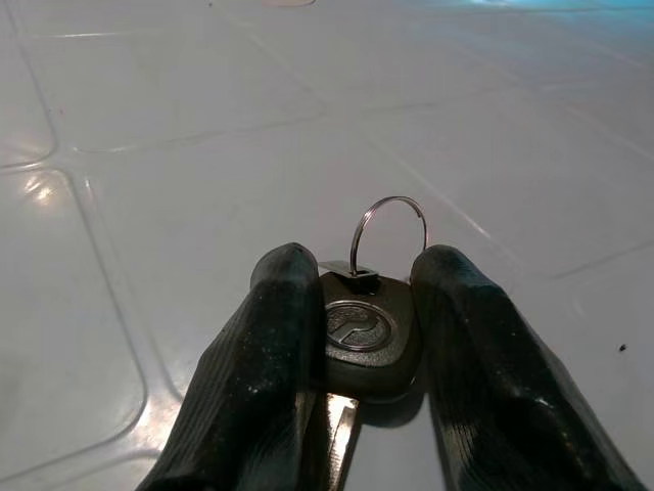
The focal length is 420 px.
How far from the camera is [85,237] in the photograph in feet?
0.42

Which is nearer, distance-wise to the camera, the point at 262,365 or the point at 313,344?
the point at 262,365

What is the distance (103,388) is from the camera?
0.10 metres

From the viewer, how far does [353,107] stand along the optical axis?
0.20 m

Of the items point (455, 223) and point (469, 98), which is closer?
point (455, 223)

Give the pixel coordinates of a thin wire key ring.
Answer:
(389, 230)

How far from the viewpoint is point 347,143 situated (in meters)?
0.18

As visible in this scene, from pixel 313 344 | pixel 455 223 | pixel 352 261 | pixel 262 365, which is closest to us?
pixel 262 365

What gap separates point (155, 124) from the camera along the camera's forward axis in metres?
0.17

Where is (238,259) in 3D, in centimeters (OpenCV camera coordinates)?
(-2.7, 0.5, 12.8)

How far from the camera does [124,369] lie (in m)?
0.10

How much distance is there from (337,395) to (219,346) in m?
0.03

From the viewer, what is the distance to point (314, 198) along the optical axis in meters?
0.15

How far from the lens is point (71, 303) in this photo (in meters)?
0.11

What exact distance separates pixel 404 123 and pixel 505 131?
0.05 metres

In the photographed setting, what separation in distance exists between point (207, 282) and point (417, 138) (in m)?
0.12

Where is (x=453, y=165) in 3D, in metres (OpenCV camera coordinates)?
(0.055, -0.034, 0.179)

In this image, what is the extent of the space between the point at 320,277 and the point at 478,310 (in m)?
0.05

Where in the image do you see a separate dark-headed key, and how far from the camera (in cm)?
[358, 332], 9.4 cm
